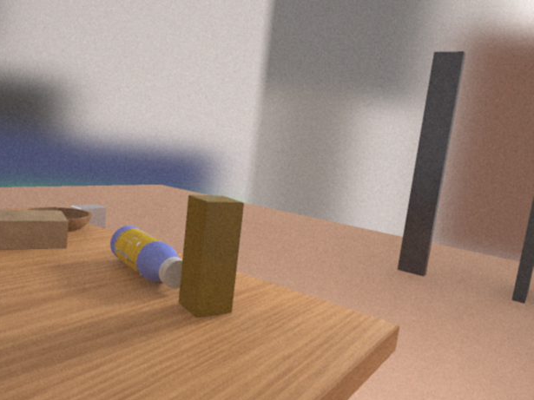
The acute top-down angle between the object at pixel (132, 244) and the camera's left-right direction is 50°.
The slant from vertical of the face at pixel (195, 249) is 0°.
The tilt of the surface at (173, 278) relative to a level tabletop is 90°.
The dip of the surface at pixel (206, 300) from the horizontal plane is 90°.
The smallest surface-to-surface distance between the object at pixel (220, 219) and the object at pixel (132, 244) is 2.2 cm.
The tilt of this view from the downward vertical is 83°.
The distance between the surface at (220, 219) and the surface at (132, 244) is 15.2 cm.
